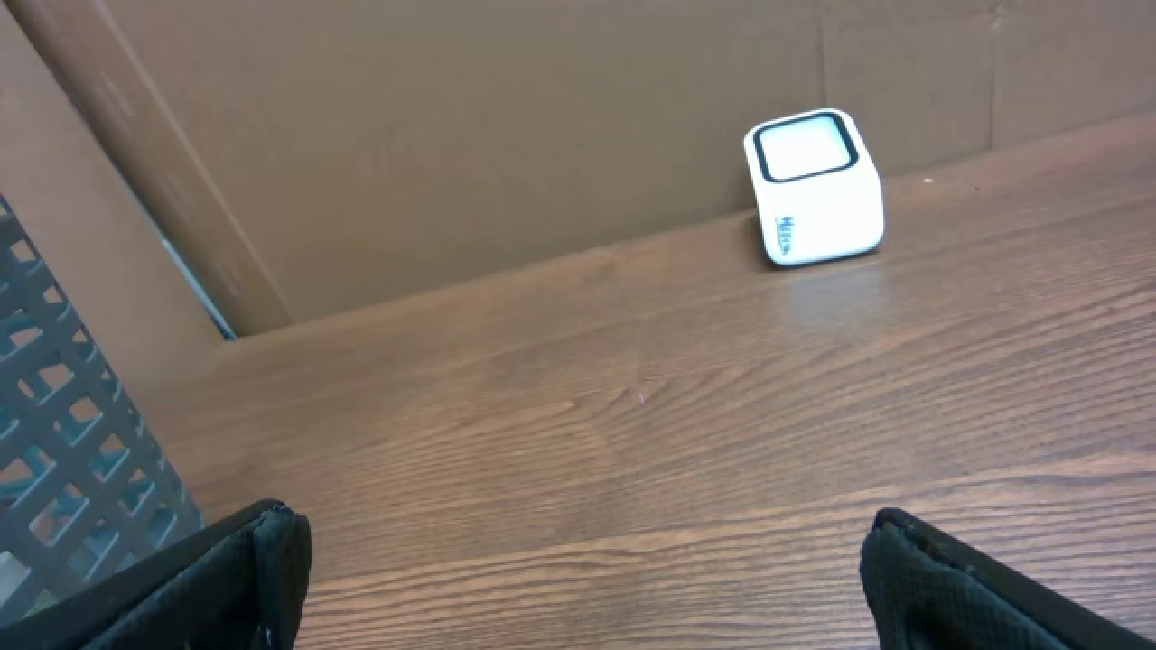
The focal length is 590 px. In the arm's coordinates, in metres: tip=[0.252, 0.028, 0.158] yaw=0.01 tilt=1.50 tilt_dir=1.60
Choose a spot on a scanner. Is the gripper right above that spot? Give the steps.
Scanner: pixel (813, 186)
Where the gripper would land: below the picture
Error right in the picture ≈ 0.158 m
Error up in the picture ≈ 0.372 m
Picture right, in the arm's axes = (cos(yaw), sin(yaw)) = (cos(0.01), sin(0.01)) = (1.000, 0.010)
Picture up, in the arm's axes = (-sin(yaw), cos(yaw)) = (-0.010, 1.000)
Move = error right × picture right + error up × picture up = 0.158 × (1.000, 0.010) + 0.372 × (-0.010, 1.000) = (0.154, 0.374) m
Goal = tip + move = (0.252, 0.028) + (0.154, 0.374) = (0.406, 0.402) m
Distance to move = √(0.154² + 0.374²) = 0.404 m
Lined up (within 0.02 m)? 0.404 ≥ 0.02, so no
